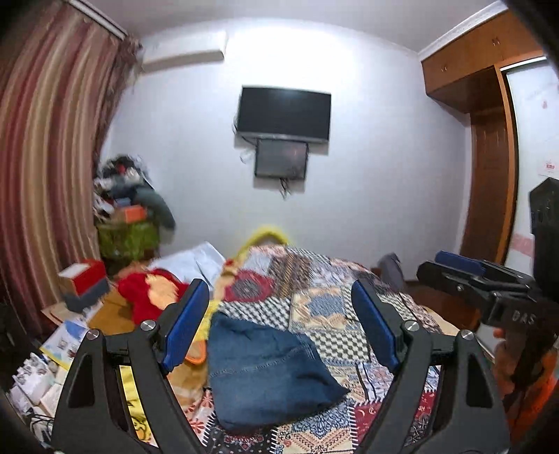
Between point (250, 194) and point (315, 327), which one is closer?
point (315, 327)

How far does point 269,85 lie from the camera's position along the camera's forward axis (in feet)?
5.107

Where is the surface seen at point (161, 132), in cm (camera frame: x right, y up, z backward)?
(-107.7, 84.2, -161.8)

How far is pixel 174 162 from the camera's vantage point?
5.515ft

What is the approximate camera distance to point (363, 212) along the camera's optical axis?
1804 millimetres

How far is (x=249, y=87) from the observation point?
1.508 meters

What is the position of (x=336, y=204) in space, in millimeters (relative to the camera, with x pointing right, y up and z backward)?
(489, 173, -1788)

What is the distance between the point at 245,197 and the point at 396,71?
198.4cm

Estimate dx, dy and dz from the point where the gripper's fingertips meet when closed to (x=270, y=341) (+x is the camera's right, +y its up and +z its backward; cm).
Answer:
(-2.0, -23.5, -31.3)

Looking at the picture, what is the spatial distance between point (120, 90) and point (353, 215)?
2.629 m

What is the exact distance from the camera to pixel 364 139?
1664 millimetres

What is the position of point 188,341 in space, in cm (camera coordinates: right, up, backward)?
(-4.2, -5.4, -8.3)

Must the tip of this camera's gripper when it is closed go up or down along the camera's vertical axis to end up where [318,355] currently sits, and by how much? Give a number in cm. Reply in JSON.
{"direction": "down", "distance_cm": 23.7}

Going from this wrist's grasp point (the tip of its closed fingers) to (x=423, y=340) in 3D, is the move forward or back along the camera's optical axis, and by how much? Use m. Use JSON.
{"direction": "back", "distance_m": 0.071}

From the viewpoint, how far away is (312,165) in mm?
1716

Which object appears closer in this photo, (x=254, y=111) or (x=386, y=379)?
(x=386, y=379)

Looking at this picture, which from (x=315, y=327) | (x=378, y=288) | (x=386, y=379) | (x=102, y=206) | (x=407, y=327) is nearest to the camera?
(x=407, y=327)

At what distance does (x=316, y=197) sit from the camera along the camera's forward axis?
5.820 ft

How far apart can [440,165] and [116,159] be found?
321.3 cm

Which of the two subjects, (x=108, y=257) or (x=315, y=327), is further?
(x=108, y=257)

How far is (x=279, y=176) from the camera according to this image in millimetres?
1667

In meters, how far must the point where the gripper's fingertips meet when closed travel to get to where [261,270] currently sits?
0.804

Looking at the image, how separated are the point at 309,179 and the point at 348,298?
1222 millimetres

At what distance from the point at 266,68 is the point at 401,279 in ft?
7.325

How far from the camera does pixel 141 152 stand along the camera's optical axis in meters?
1.643

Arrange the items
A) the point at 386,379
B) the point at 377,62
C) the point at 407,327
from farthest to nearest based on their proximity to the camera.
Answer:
1. the point at 377,62
2. the point at 386,379
3. the point at 407,327

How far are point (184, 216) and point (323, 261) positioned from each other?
51.56 inches
